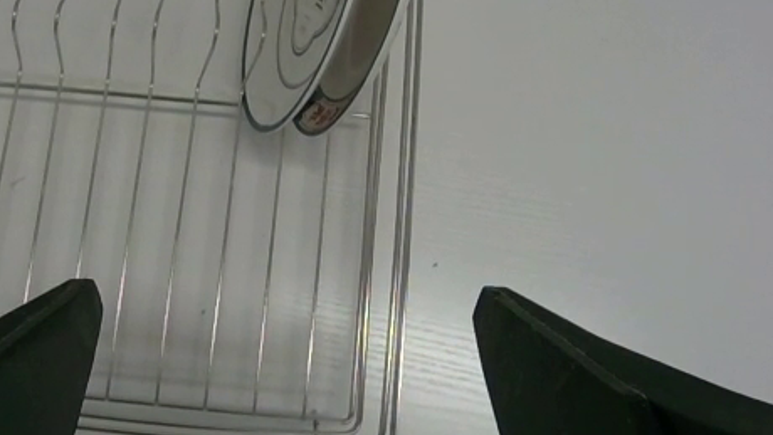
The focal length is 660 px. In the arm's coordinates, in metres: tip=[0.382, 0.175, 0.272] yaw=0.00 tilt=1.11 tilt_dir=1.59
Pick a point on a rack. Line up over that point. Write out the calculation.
Rack: at (59, 89)
Going straight down, the gripper lands at: (302, 353)
Gap right in the image ≈ -0.167 m
Gap up in the image ≈ 0.179 m
Image right, in the arm's axes = (cos(yaw), sin(yaw)) = (cos(0.00), sin(0.00)) = (1.000, 0.000)
Image up, in the arm's axes = (-sin(yaw), cos(yaw)) = (0.000, 1.000)
Move = gap right × image right + gap up × image up = -0.167 × (1.000, 0.000) + 0.179 × (0.000, 1.000) = (-0.167, 0.179) m
Goal = tip + move = (0.382, 0.175) + (-0.167, 0.179) = (0.215, 0.354) m
Distance to move = √((-0.167)² + 0.179²) = 0.245 m
Already lined up (within 0.02 m)? 0.245 ≥ 0.02, so no
